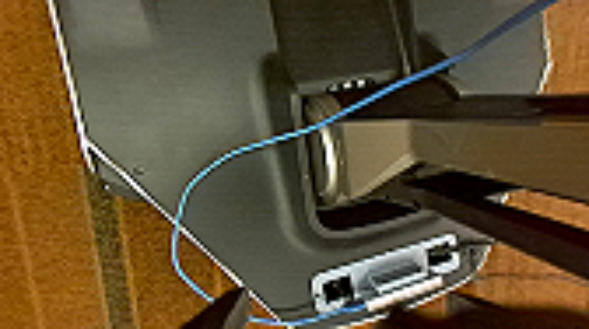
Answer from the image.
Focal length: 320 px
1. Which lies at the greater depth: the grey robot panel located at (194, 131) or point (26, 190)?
In terms of distance to the camera, between the grey robot panel located at (194, 131) and point (26, 190) the larger belongs to point (26, 190).
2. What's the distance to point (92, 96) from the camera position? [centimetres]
Point (92, 96) has a depth from the camera of 33.3 cm.
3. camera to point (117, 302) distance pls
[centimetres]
Point (117, 302) appears at a camera distance of 65.9 cm.
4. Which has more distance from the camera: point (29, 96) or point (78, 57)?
Given point (78, 57) and point (29, 96), the farther one from the lens is point (29, 96).
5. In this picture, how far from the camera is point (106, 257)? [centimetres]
Point (106, 257) is at a depth of 63.9 cm.
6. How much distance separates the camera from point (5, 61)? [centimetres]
The estimated depth of point (5, 61) from the camera is 54.0 cm.
